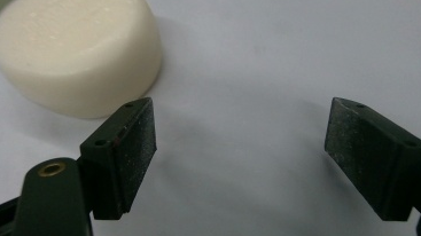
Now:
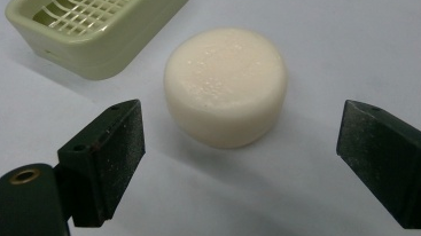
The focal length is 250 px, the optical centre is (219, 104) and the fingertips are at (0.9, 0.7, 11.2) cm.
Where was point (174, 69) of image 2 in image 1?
[1, 26]
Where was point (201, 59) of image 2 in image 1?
[37, 10]
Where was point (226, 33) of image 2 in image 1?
out of view
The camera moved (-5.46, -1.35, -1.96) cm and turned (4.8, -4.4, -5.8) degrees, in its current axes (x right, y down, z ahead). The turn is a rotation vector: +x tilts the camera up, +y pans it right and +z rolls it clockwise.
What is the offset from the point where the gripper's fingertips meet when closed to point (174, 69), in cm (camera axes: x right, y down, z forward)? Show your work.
Match in image 1: (1, 26)
Lens distortion: small
Without the rotation = (1, 26) rotated by (-4.8, 4.4, 5.8) degrees = (44, 33)
Disparity in x = 44 - 174 = -130 px
Pixels from centre = 44 - 219 = -175 px
Depth = (focal length * move right - pixels from centre * move ahead) / disparity = (250 * (-5.46) - (-175) * (-1.96)) / (-130) = (-1365 - 343) / (-130) = -1708 / (-130) = 13.1 cm
Right of the camera = (x - centre x) * depth / focal length = (174 - 219) * 13.1 / 250 = -2.4 cm
Down from the camera = (y - centre y) * depth / focal length = (69 - 104) * 13.1 / 250 = -1.8 cm
From the fingertips = (right, down, depth) - fingertips = (-2.4, -1.8, 13.1) - (0.9, 0.7, 11.2) = (-3.3, -2.5, 1.9) cm
Between the fingers? no
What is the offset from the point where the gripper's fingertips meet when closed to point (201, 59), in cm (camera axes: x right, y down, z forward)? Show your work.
Match in image 1: (37, 10)
Lens distortion: small
Without the rotation = (37, 10) rotated by (-4.8, 4.4, 5.8) degrees = (78, 22)
Disparity in x = 78 - 201 = -123 px
Pixels from centre = 78 - 219 = -141 px
Depth = (focal length * move right - pixels from centre * move ahead) / disparity = (250 * (-5.46) - (-141) * (-1.96)) / (-123) = (-1365 - 276.36) / (-123) = -1641.36 / (-123) = 13.3 cm
Right of the camera = (x - centre x) * depth / focal length = (201 - 219) * 13.3 / 250 = -1.0 cm
Down from the camera = (y - centre y) * depth / focal length = (59 - 104) * 13.3 / 250 = -2.4 cm
From the fingertips = (right, down, depth) - fingertips = (-1.0, -2.4, 13.3) - (0.9, 0.7, 11.2) = (-1.9, -3.1, 2.1) cm
Between the fingers? no
